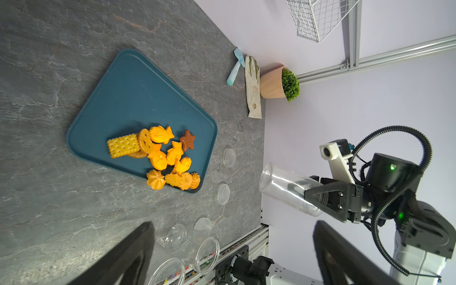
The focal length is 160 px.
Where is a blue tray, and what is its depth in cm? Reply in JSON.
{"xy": [135, 100], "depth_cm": 32.8}
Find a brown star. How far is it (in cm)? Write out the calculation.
Location: (187, 140)
Edges: (185, 131), (190, 149)
Size in pixels = √((190 − 185)² + (149 − 131)²) = 19 px
Actual size ≈ 4.6 cm
Depth = focal length × actual size ÷ size in pixels = 160 × 4.6 ÷ 19 = 38.7 cm
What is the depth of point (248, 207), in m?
0.678
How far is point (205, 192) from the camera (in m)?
0.482
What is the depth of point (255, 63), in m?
0.724
